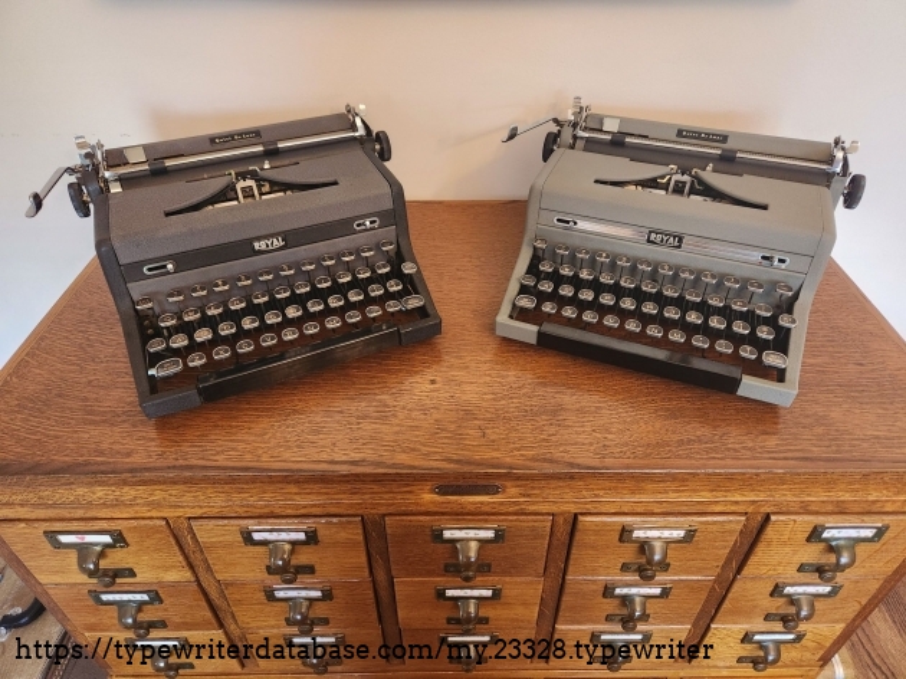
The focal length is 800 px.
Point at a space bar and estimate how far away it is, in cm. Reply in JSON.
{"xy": [642, 357], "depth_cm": 69.2}
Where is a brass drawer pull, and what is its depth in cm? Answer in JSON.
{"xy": [92, 553], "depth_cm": 68.5}
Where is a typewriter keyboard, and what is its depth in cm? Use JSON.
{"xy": [276, 310], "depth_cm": 73.2}
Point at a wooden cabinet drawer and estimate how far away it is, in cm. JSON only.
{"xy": [304, 537], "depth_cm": 68.8}
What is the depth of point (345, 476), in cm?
63.7
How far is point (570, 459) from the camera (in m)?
0.640
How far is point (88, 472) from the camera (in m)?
0.632
